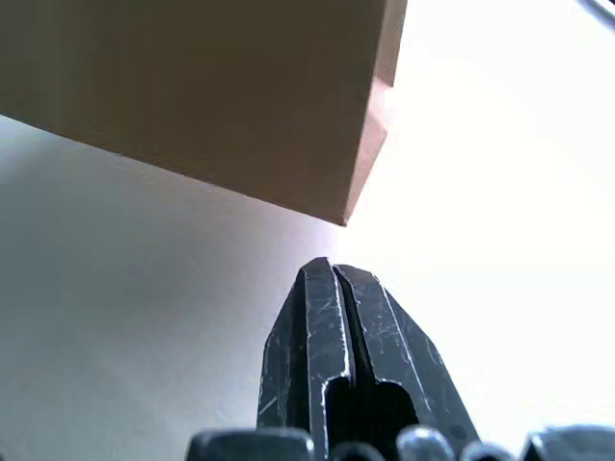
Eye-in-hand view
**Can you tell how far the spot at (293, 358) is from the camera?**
Around 61 mm

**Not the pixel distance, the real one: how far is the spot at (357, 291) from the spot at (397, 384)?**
Around 20 mm

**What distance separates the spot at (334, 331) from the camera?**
Around 65 mm

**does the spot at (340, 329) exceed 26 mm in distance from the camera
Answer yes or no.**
Yes

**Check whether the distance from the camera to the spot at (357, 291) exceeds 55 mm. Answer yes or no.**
Yes

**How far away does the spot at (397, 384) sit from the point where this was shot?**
Around 57 mm

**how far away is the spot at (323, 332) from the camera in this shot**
Around 64 mm

